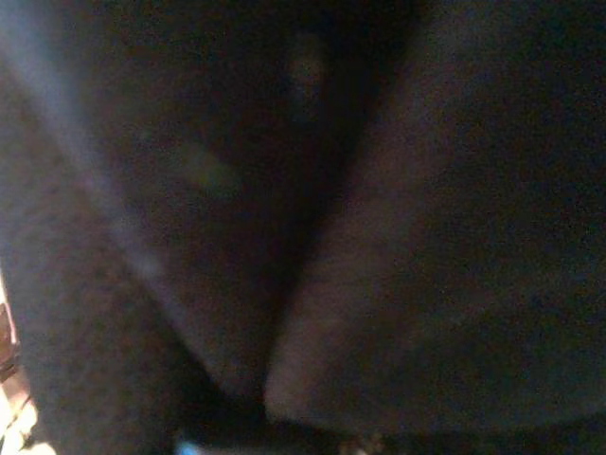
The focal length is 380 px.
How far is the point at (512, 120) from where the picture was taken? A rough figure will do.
2 in.
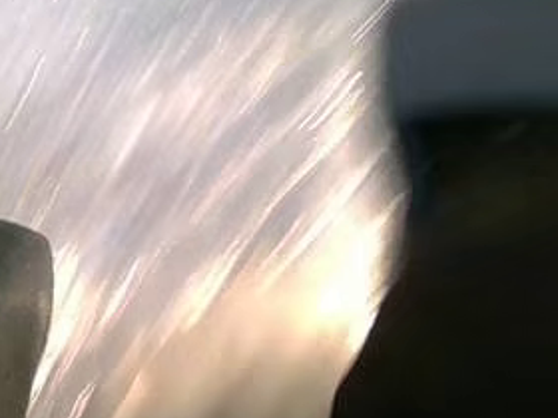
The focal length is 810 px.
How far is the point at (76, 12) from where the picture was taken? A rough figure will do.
5 in.
